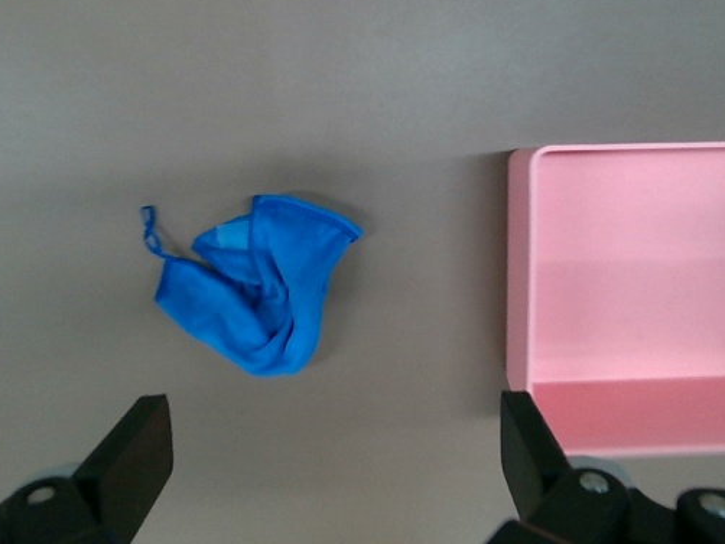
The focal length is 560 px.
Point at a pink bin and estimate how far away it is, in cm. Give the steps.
Position in the image: (669, 266)
Edge pixels: (669, 145), (669, 452)
Apparent size = 452 - 145 = 307 px
Physical size ≈ 25.6 cm
Depth = focal length · physical size / apparent size = 560 · 25.6 / 307 = 46.7 cm
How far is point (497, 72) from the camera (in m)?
0.48
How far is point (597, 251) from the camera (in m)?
0.50
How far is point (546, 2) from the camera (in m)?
0.47
